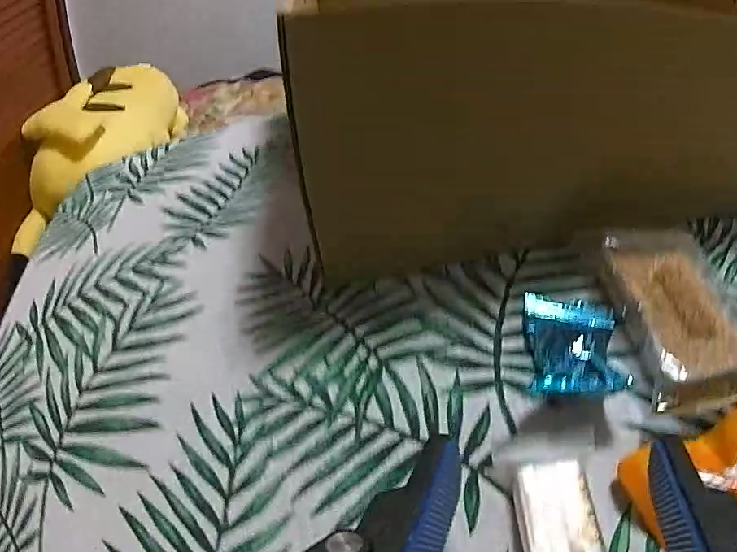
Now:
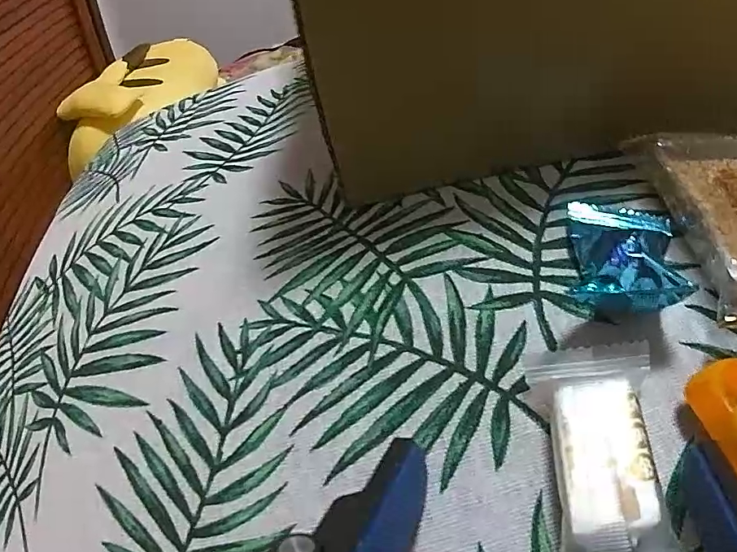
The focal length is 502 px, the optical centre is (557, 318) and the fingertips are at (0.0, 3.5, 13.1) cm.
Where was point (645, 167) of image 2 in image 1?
[592, 260]
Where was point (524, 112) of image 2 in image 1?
[486, 209]
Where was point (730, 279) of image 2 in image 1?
[664, 371]
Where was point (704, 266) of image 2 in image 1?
[642, 354]
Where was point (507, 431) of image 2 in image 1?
[477, 501]
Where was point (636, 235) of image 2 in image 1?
[584, 333]
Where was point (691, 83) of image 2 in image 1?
[637, 180]
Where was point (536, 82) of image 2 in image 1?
[499, 184]
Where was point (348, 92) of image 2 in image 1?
[336, 185]
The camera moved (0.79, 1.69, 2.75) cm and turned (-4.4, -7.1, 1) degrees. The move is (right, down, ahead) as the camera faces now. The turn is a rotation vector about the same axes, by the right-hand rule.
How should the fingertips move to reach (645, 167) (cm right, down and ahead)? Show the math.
Match in image 1: (592, 260)
Lens distortion: too large to triangulate
Depth ≈ 19.5 cm
Right of the camera ≈ 3.6 cm
Down from the camera ≈ -6.2 cm
From the fingertips = (right, down, depth) − fingertips = (3.6, -6.2, 19.5) − (0.0, 3.5, 13.1) = (3.6, -9.7, 6.4) cm
Would closing now pinch that exact spot? no
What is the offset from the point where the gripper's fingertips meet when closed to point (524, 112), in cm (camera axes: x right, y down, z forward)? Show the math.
Match in image 1: (486, 209)
Lens distortion: too large to triangulate
Depth ≈ 18.2 cm
Right of the camera ≈ -1.3 cm
Down from the camera ≈ -8.0 cm
From the fingertips = (right, down, depth) − fingertips = (-1.3, -8.0, 18.2) − (0.0, 3.5, 13.1) = (-1.3, -11.5, 5.1) cm
Would closing now pinch that exact spot? no
